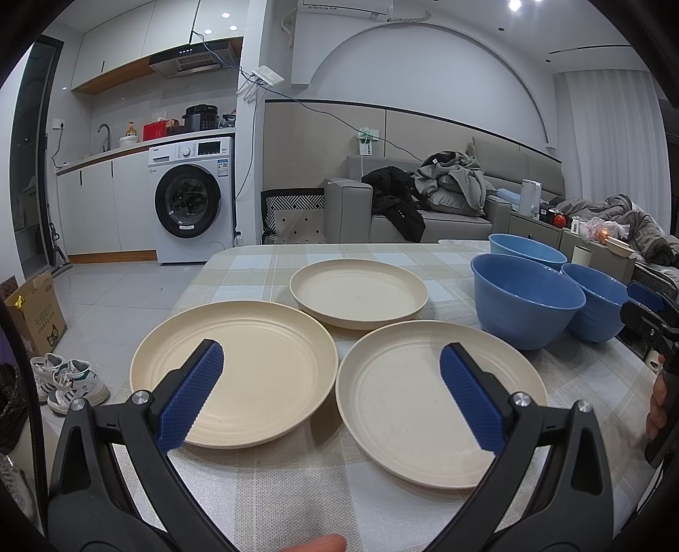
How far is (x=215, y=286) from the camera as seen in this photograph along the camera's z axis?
1.401ft

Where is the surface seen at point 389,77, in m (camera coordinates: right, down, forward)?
(0.529, -1.726, 1.823)

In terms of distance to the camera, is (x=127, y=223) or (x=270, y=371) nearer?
(x=270, y=371)

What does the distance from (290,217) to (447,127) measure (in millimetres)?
1736

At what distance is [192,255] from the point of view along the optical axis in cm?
177.2

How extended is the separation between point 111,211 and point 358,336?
2.351m

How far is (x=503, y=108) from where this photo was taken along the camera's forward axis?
2008 millimetres

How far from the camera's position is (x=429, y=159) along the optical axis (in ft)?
6.694

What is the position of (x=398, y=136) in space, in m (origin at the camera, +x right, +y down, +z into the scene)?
(0.598, -1.169, 2.029)

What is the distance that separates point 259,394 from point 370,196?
5.205ft

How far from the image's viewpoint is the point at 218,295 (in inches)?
15.73

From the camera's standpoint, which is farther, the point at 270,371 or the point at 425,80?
the point at 425,80

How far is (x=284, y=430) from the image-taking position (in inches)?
6.07

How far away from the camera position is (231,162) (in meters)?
1.621

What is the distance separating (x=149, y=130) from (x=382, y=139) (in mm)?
2152

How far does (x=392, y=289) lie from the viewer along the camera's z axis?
0.435m

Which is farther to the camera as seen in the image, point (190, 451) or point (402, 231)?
point (402, 231)

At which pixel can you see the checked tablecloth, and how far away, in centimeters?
(297, 488), 13.1 centimeters
